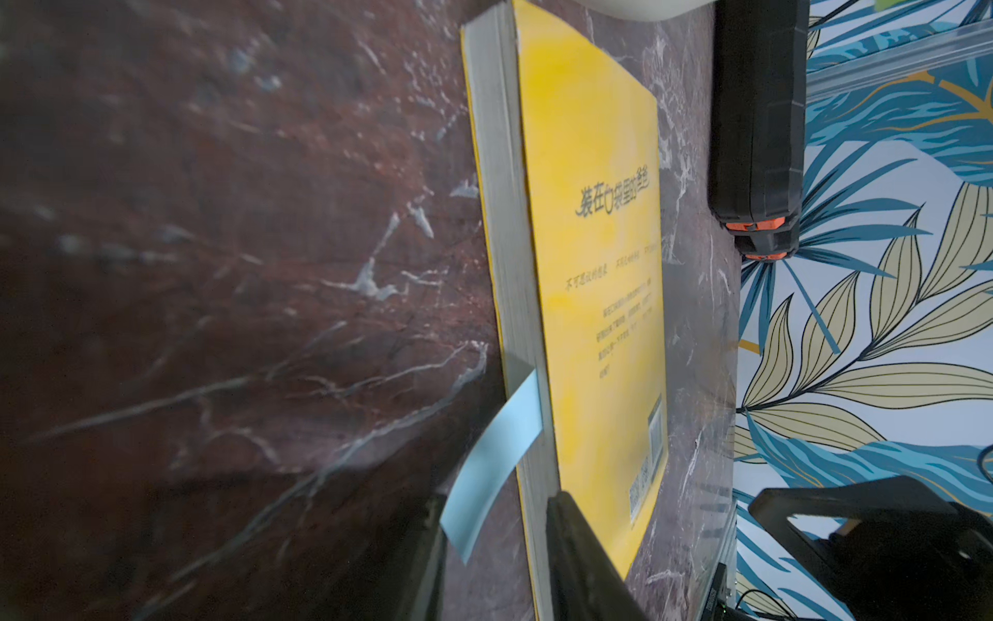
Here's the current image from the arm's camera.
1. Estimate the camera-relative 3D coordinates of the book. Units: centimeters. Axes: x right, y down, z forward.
2.2, -5.7, 11.0
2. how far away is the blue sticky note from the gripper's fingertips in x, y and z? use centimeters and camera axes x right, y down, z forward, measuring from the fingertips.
0.5, -1.5, 1.0
